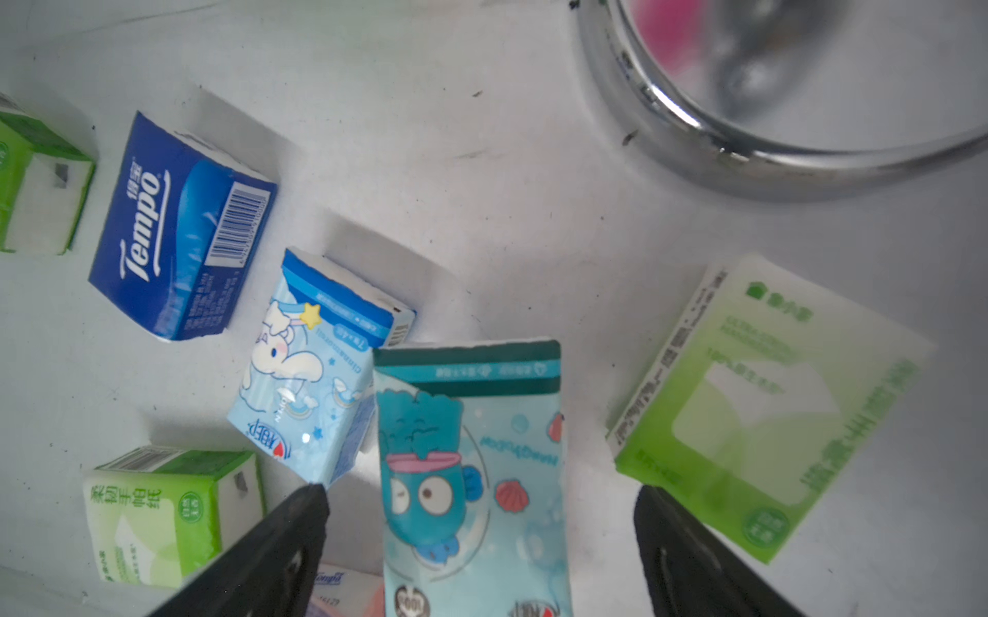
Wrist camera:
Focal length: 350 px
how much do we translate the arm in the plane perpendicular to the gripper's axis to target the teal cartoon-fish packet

Approximately 0.3 centimeters to the left and 1.5 centimeters up.

